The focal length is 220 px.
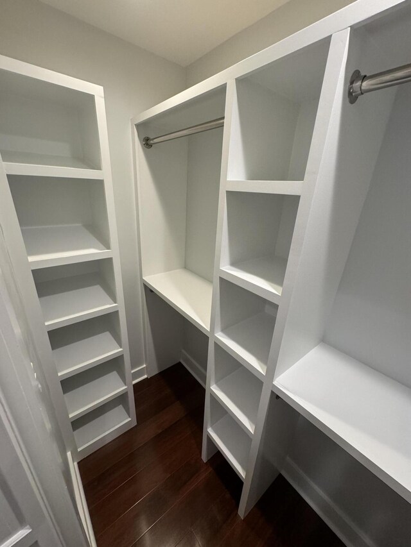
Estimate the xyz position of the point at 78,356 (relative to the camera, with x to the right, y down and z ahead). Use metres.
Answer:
(-0.74, 0.49, 1.28)

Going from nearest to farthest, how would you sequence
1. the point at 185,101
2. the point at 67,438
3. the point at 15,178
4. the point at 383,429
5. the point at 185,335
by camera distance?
the point at 383,429
the point at 185,101
the point at 15,178
the point at 67,438
the point at 185,335

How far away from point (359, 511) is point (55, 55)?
257 cm

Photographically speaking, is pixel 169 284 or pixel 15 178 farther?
pixel 169 284

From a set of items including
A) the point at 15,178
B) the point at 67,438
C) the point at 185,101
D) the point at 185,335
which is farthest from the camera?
the point at 185,335

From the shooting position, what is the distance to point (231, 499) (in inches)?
48.8

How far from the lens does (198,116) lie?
1.18 metres

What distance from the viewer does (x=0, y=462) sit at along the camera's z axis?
0.45 metres

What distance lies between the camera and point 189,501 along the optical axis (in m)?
1.23

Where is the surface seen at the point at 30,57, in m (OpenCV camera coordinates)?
(-0.77, -0.95, 0.97)

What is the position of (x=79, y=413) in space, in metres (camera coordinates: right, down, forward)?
(-0.75, 0.84, 1.31)

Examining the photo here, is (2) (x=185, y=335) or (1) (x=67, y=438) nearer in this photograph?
(1) (x=67, y=438)

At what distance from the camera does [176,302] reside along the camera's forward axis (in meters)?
1.31

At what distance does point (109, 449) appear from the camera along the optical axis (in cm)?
145

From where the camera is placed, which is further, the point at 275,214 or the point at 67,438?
the point at 67,438

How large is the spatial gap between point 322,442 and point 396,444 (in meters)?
0.64

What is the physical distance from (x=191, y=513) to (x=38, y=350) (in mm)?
1180

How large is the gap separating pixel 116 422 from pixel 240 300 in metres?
1.29

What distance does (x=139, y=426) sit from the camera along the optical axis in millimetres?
1598

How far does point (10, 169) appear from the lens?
827 millimetres

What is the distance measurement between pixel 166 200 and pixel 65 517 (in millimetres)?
1541

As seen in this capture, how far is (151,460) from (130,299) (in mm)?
1068

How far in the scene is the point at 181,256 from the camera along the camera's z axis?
1.80 metres
